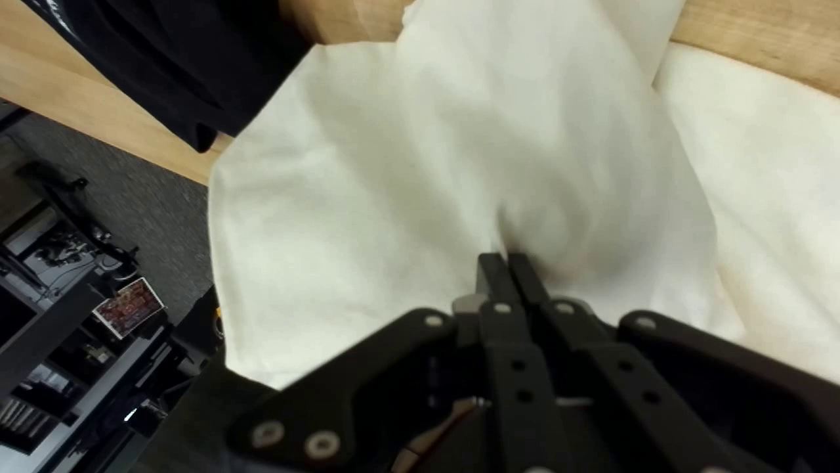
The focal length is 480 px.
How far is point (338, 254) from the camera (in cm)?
18.7
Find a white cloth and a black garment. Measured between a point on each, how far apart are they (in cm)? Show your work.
White cloth: at (462, 142), depth ≈ 18.3 cm
Black garment: at (199, 56), depth ≈ 25.7 cm
Difference in the image plane ≈ 14.7 cm
Depth difference = 25.7 − 18.3 = 7.4 cm
Straight-line distance = √(difference in the image plane² + depth difference²) = √(14.7² + 7.4²) = 16.5 cm
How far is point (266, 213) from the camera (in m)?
0.197
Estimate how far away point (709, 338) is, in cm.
11.4
